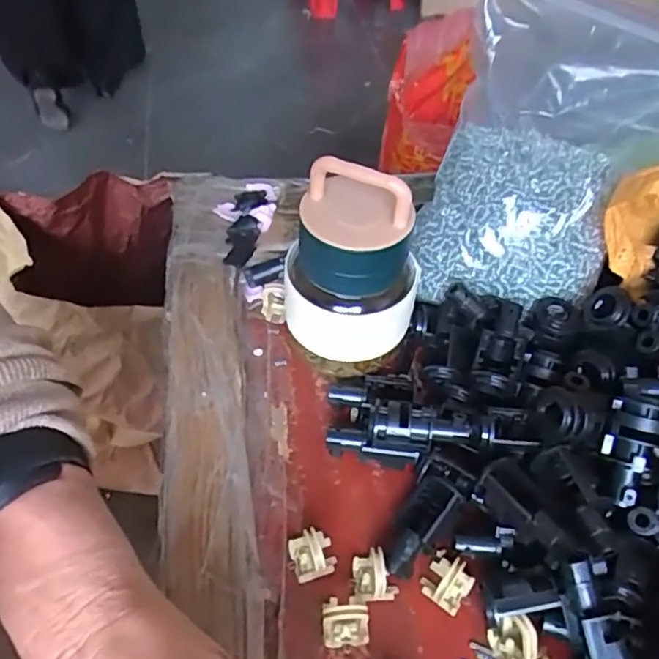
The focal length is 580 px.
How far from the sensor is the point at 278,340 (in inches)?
15.16

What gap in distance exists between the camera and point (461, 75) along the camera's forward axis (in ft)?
2.510

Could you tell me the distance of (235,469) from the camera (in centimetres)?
30.8

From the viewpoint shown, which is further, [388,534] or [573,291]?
[573,291]

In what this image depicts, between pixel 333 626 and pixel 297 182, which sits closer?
pixel 333 626

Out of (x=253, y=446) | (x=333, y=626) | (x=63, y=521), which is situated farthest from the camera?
(x=253, y=446)

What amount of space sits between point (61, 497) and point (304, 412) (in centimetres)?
15.1

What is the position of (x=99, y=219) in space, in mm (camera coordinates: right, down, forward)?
(-314, -150, 787)

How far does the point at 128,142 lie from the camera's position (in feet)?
6.565

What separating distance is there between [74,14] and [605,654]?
194.5cm

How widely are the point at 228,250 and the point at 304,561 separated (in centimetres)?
22.0

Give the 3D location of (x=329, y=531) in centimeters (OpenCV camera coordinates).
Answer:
(0.0, 10.7, 30.6)

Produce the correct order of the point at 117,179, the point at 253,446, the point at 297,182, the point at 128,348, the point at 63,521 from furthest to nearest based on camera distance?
the point at 117,179, the point at 128,348, the point at 297,182, the point at 253,446, the point at 63,521

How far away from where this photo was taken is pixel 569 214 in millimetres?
324

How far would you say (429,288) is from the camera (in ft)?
1.214

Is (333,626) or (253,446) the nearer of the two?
(333,626)

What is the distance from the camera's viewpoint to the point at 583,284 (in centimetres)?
35.0

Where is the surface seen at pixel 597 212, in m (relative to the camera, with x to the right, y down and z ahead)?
(0.154, -0.067, 0.332)

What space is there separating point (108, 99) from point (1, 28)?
1.488 feet

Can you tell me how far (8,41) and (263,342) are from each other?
160.3 cm

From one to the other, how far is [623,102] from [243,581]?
343mm

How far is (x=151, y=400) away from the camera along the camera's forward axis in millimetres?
741

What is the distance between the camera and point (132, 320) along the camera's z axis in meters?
0.630
